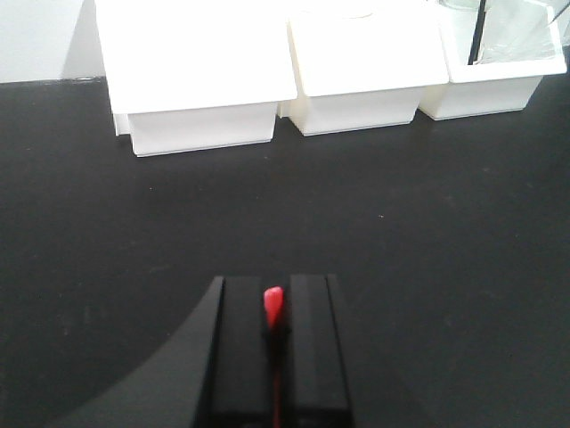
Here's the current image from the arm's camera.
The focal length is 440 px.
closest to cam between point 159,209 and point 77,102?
point 159,209
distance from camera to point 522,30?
509 millimetres
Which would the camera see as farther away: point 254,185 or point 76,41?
point 76,41
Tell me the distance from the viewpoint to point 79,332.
237 millimetres
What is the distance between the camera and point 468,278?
289 millimetres
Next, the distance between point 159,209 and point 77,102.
219 millimetres
